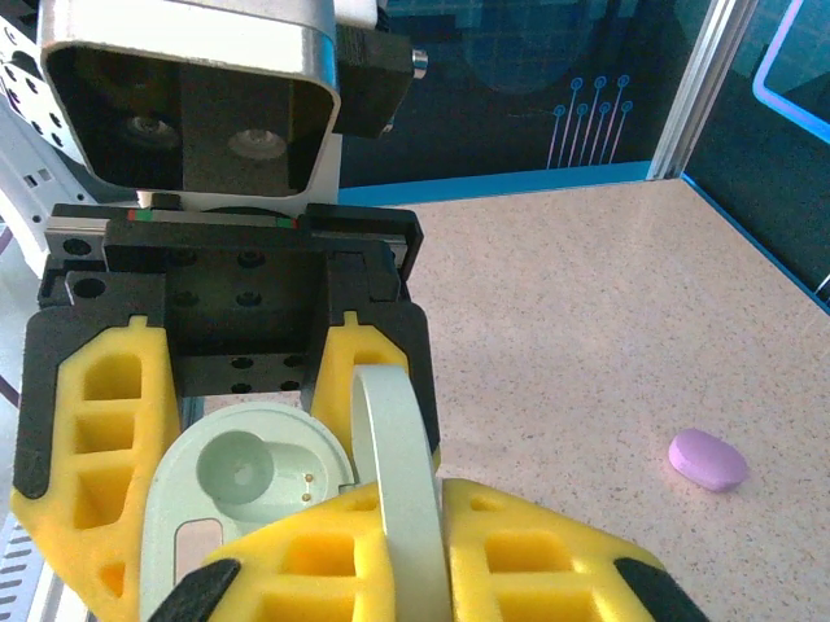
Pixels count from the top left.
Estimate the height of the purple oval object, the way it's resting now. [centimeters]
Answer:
2.7 cm
